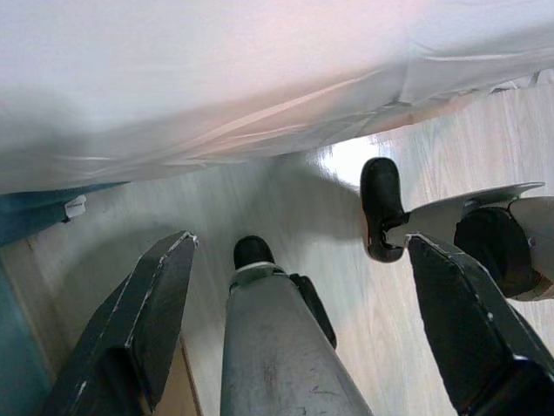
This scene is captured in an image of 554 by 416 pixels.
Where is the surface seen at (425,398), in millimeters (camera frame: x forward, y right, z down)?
(719, 306, 393)

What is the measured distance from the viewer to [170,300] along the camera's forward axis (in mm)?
88

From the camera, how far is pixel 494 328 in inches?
2.75

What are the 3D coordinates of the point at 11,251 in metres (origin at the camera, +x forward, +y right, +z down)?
(0.565, -0.425, 0.070)

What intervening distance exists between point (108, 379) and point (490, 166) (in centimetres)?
74.9

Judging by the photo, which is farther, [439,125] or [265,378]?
[439,125]

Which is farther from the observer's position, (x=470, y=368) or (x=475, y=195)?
(x=475, y=195)

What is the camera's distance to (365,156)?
2.082 feet

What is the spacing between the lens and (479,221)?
323 mm

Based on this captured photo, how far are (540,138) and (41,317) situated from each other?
3.123ft

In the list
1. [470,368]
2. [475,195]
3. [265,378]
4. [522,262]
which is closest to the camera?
[470,368]

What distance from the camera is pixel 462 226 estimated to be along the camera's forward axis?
13.67 inches

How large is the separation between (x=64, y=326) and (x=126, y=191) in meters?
0.26

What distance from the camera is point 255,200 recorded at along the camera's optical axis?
624 millimetres

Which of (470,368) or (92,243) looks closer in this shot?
(470,368)

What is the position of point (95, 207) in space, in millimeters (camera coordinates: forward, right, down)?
(596, -307, -2)

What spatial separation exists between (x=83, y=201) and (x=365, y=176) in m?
0.47

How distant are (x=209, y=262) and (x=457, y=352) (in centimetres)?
58.0

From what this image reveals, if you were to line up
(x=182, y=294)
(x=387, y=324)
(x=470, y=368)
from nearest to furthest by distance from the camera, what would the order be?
1. (x=470, y=368)
2. (x=182, y=294)
3. (x=387, y=324)

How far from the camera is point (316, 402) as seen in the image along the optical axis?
0.15m

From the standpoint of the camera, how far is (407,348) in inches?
27.41

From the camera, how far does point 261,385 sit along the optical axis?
0.16 m

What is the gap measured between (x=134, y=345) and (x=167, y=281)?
0.066 ft
